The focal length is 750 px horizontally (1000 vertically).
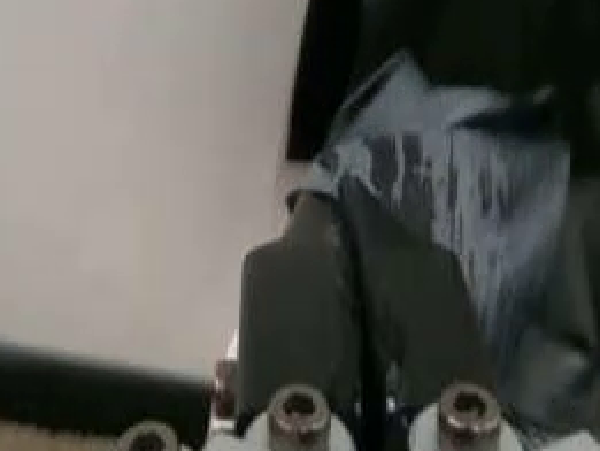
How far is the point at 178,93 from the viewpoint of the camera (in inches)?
18.85

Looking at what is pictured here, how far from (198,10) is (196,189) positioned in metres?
0.095

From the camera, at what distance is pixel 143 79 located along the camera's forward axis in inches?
18.55

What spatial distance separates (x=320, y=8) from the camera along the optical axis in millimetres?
458

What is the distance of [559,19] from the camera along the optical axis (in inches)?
17.20

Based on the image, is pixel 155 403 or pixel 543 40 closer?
pixel 543 40

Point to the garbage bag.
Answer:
(460, 208)

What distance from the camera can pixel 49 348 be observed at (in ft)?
1.754

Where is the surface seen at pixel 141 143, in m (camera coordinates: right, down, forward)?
(-0.105, -0.040, 0.487)

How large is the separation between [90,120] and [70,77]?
0.025 metres

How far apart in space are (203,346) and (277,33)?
0.617ft

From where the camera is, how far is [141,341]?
546 mm

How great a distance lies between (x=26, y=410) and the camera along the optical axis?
0.541m

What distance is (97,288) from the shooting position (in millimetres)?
522

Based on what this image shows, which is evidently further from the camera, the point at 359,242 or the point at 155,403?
the point at 155,403

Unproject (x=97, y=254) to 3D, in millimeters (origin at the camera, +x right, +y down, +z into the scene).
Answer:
(-141, 15, 512)

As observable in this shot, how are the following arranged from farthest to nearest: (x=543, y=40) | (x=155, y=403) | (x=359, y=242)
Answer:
(x=155, y=403), (x=543, y=40), (x=359, y=242)

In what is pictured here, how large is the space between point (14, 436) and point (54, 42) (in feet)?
0.744
